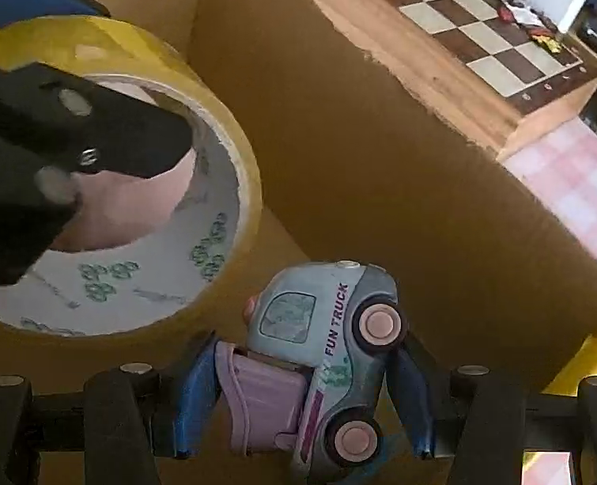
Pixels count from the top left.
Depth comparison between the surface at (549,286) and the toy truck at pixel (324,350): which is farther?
the surface at (549,286)

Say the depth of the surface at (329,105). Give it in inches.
8.5 inches

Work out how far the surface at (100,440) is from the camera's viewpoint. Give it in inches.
2.9 inches

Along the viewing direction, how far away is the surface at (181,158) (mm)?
123 millimeters

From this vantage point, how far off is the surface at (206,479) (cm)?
20.4 centimeters

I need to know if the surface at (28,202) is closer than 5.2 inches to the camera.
yes

